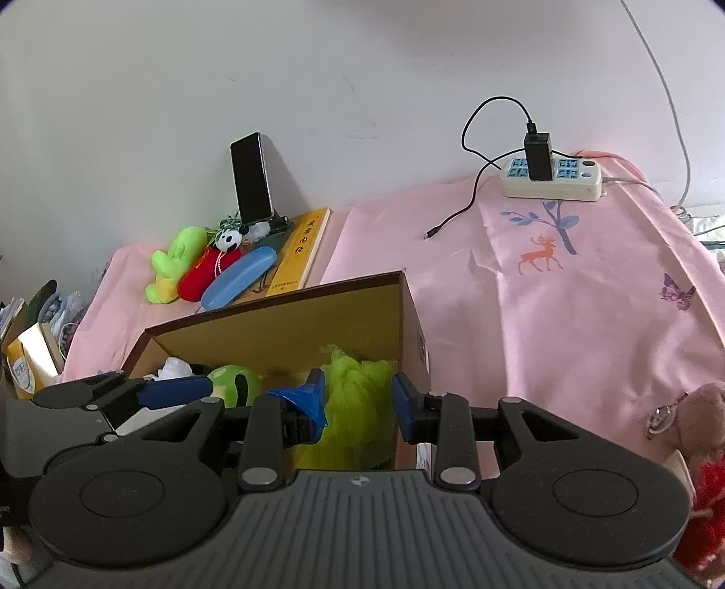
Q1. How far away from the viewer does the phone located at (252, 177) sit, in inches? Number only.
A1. 22.0

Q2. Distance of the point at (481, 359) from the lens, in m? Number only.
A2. 0.300

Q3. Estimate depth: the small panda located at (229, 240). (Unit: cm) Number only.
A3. 59.1

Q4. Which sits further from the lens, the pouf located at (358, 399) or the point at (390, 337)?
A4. point at (390, 337)

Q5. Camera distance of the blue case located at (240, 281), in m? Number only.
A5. 0.512

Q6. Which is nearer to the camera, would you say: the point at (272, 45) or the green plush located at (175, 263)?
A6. point at (272, 45)

